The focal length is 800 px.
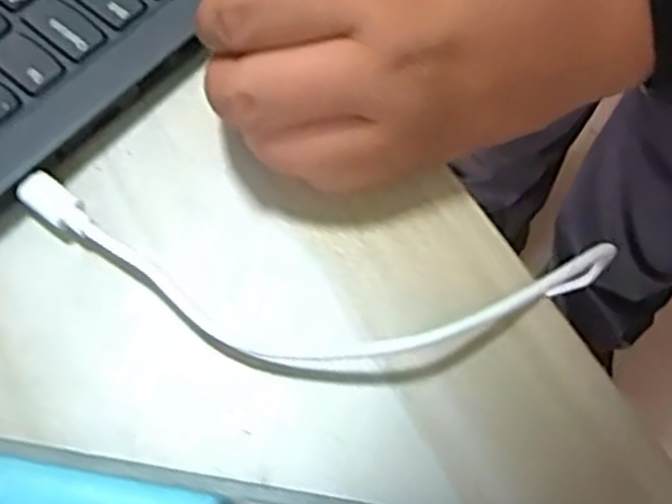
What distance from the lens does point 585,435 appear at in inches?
8.90

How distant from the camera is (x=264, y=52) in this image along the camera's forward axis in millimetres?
219

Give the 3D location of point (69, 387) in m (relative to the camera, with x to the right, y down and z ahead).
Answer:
(-0.077, 0.039, 0.230)

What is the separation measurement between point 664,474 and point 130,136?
7.59 inches

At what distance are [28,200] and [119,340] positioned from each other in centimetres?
5.2

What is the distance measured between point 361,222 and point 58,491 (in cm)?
11.7

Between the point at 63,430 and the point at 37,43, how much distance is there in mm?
128

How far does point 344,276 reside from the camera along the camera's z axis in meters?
0.243

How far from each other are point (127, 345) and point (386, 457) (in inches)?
3.26

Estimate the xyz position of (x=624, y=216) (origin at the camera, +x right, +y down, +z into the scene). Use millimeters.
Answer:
(256, -32, 713)

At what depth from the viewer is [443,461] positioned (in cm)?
21.9

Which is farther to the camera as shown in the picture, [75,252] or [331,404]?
[75,252]

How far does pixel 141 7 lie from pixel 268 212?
8.6 centimetres

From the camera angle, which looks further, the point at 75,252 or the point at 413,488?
the point at 75,252

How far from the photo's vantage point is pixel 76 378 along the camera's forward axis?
23.2 cm

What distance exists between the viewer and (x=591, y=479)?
22.0cm

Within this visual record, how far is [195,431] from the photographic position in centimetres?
22.4

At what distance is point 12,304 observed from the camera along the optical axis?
24.1 cm

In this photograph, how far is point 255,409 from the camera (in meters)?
0.226

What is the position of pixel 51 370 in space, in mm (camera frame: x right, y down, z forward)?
(-83, 35, 233)
